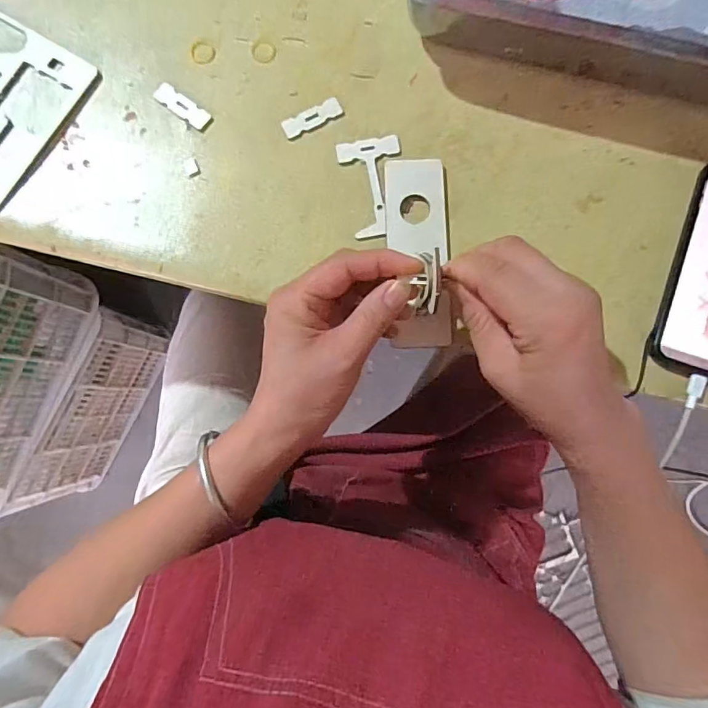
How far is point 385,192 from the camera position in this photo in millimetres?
371

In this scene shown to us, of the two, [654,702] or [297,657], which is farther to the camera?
[654,702]

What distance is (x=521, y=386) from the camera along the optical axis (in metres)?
0.278

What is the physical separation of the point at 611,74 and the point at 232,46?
0.991 feet

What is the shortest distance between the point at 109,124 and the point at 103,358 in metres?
0.607

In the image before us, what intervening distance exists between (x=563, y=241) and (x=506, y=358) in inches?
5.86

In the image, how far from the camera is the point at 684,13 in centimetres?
38.4

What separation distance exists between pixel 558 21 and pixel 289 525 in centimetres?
37.3

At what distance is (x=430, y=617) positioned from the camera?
237mm

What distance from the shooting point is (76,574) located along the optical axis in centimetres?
29.2

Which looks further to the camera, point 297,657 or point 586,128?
point 586,128

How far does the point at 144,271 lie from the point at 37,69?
195 mm

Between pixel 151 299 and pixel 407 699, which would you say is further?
pixel 151 299

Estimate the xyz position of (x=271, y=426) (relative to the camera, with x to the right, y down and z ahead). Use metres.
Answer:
(-0.050, 0.044, 0.292)

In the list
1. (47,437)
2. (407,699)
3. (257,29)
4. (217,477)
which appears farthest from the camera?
(47,437)

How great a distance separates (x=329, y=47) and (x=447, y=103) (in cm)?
10.8

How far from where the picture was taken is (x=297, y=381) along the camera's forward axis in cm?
28.8

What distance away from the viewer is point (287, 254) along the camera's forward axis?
14.59 inches

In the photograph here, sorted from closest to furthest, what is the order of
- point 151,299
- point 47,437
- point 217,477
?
point 217,477 < point 47,437 < point 151,299

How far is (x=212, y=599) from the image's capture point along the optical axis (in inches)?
9.07

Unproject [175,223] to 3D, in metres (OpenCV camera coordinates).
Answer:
(-0.140, -0.103, 0.378)

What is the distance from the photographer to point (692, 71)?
36.2 cm

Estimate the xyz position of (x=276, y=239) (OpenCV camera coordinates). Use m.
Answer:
(-0.061, -0.089, 0.373)
